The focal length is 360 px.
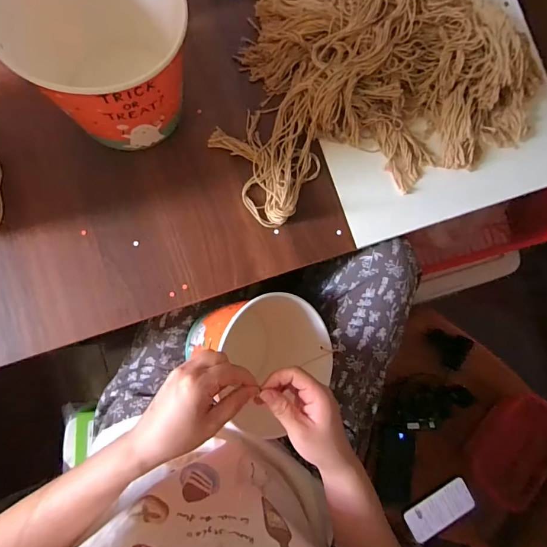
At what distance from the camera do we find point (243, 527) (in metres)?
0.321

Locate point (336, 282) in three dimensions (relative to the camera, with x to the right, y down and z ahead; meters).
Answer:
(0.085, 0.012, 0.487)

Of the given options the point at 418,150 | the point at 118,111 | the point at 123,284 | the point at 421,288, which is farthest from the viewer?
the point at 421,288

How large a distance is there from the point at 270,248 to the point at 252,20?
0.297 m

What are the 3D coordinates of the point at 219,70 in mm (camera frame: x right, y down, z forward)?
(-67, -253, 456)

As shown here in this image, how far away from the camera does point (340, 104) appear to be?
423mm

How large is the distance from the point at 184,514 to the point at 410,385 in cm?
57.1

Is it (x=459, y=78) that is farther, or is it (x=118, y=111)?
(x=459, y=78)

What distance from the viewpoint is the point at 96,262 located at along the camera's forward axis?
0.416 metres

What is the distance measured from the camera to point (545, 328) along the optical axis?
1391 mm

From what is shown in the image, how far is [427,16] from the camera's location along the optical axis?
44.4cm

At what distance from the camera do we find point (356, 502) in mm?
341

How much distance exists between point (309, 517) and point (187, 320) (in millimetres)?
286

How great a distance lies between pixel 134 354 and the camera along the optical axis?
1.645 feet

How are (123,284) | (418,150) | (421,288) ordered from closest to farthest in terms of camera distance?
(123,284) < (418,150) < (421,288)

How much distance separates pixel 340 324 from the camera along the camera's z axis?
461 mm

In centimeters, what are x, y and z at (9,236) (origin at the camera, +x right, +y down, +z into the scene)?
(-30.0, -4.2, 40.8)

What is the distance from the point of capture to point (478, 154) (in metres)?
0.472

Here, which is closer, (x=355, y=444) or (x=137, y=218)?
(x=137, y=218)

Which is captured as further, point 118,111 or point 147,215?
point 147,215

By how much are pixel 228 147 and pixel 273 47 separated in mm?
130

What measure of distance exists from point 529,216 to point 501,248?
9.0 centimetres

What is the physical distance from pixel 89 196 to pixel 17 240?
92 mm
